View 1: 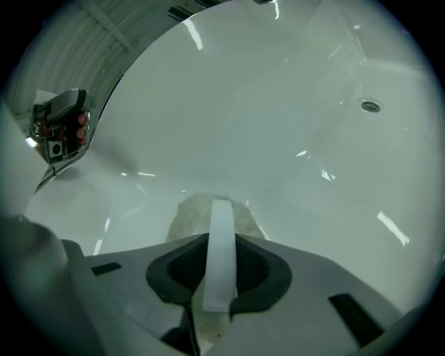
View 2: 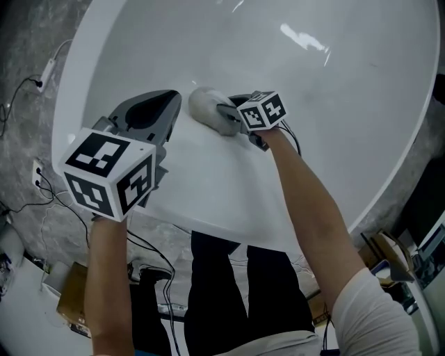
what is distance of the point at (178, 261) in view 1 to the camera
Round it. About 2in.
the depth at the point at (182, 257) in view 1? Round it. About 2in.
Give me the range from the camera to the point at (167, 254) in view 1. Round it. About 2in.
